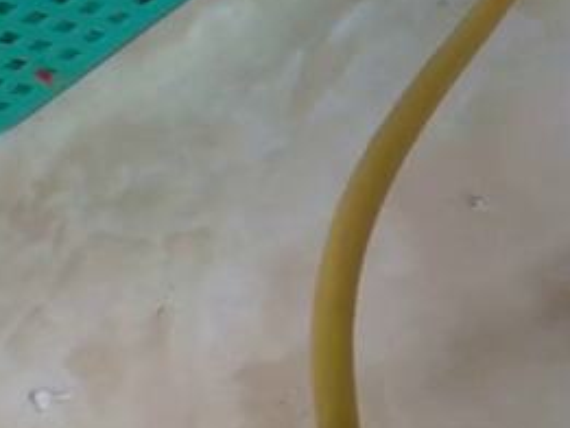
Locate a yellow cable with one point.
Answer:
(354, 274)

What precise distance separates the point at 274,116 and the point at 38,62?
0.08 meters

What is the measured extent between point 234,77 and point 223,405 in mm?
99

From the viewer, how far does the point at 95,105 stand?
296 mm

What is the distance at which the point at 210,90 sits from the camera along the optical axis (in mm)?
272

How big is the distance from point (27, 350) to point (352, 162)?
12.8cm

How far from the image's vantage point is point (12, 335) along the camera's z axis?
292 mm

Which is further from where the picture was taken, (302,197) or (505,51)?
(302,197)

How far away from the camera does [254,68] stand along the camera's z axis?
265 mm

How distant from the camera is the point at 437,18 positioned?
9.35 inches

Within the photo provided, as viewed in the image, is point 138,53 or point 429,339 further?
point 138,53

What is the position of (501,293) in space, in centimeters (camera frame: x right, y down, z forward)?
(5.4, 2.0, 21.1)

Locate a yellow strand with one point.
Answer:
(365,230)

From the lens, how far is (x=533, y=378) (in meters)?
0.20

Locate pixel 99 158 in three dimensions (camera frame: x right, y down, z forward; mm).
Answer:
(-61, -18, 290)

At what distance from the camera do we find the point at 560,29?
0.718ft

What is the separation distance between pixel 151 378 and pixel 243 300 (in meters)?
0.04

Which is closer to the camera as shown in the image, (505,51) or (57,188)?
(505,51)

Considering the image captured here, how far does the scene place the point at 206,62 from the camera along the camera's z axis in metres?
0.28
